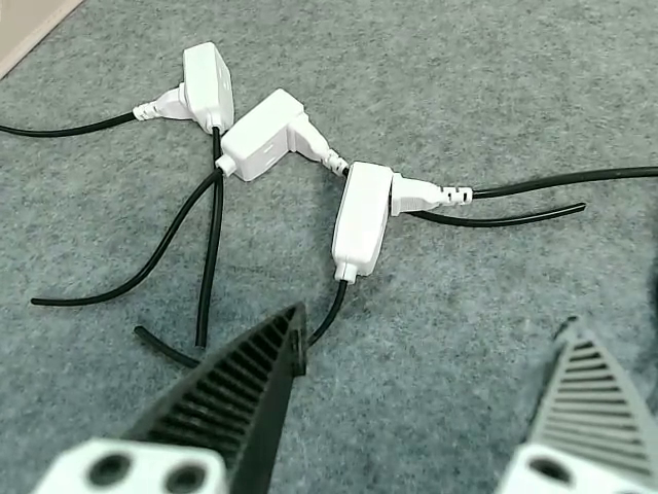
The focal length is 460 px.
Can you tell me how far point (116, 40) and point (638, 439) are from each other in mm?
377

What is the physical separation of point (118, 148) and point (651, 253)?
29.1 cm

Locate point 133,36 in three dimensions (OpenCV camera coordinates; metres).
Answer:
(-0.140, -0.153, 0.338)

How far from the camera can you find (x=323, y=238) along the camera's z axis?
0.237m

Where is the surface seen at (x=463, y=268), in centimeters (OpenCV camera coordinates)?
(6.4, 1.0, 21.9)

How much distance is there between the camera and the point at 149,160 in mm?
277

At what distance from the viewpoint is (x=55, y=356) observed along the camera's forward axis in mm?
220

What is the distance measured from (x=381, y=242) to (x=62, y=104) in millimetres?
235

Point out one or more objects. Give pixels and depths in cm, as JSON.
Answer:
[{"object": "white plug", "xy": [411, 193], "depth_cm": 21.4}]

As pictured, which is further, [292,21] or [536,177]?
[292,21]

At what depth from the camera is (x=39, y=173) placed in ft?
0.915

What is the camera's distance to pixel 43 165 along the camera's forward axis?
0.282 m

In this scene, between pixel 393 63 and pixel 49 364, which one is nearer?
pixel 49 364

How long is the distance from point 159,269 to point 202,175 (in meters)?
0.061

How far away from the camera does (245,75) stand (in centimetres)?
30.5

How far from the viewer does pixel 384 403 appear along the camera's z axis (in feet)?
0.635

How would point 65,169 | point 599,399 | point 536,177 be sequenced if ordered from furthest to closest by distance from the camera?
point 65,169 → point 536,177 → point 599,399

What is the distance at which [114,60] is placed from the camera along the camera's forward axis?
326mm
